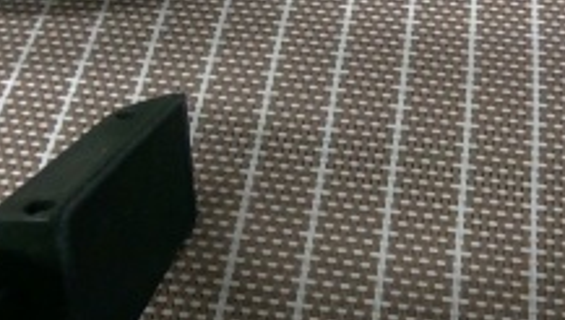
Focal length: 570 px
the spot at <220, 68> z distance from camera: 11 centimetres
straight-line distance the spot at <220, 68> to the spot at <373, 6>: 3 centimetres
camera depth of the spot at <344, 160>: 10 centimetres
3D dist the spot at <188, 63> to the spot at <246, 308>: 5 centimetres
